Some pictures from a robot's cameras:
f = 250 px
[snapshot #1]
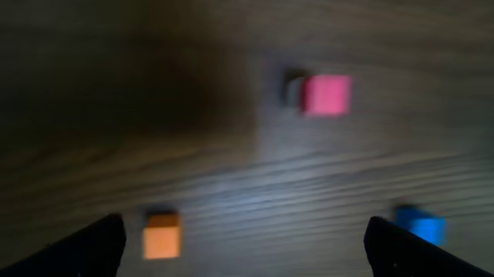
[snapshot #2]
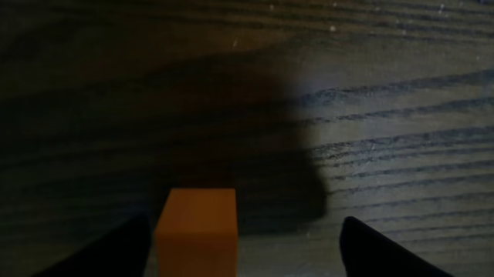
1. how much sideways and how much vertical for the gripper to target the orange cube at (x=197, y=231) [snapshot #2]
Left: 0.5 inches, then up: 0.7 inches.
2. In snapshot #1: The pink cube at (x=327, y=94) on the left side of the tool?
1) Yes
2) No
2
